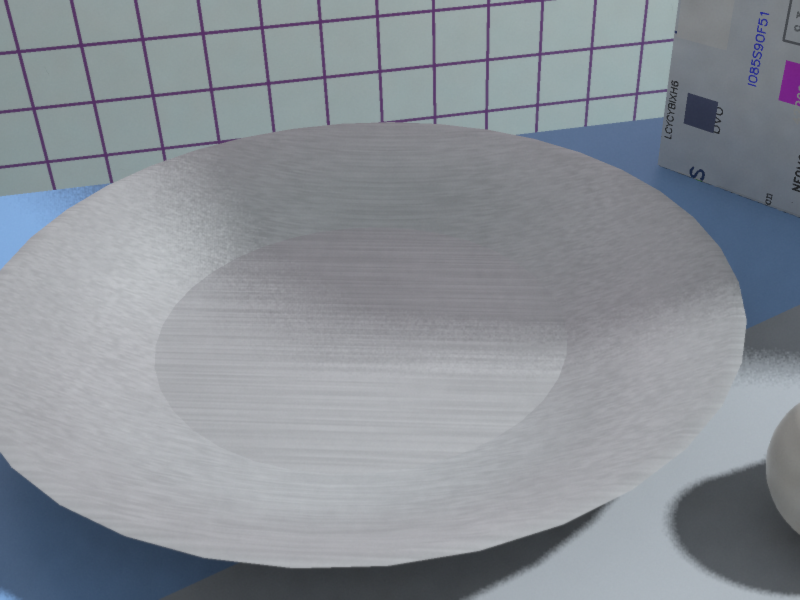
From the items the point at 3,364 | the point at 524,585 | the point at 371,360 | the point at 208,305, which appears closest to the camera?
the point at 524,585

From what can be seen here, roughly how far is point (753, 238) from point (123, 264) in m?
0.20

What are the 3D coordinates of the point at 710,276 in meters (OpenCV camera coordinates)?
(0.082, -0.006, 0.259)

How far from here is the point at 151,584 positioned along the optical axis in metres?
0.21

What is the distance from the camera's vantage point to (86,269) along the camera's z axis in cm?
28.3

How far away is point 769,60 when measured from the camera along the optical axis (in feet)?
1.02

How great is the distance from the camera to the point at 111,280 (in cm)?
28.4

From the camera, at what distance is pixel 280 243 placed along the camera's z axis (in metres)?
0.31

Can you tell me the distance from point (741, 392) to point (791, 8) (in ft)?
0.41

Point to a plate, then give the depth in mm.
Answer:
[361,344], 267 mm

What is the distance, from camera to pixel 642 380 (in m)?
0.23

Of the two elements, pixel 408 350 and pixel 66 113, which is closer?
pixel 408 350

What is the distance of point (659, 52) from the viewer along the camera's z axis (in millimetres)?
603

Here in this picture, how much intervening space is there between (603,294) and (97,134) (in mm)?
377

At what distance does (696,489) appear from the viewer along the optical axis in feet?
0.73

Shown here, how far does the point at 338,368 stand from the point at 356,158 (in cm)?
10.1

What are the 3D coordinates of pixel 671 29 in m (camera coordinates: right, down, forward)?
(0.165, -0.165, 0.596)

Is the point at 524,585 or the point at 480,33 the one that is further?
the point at 480,33
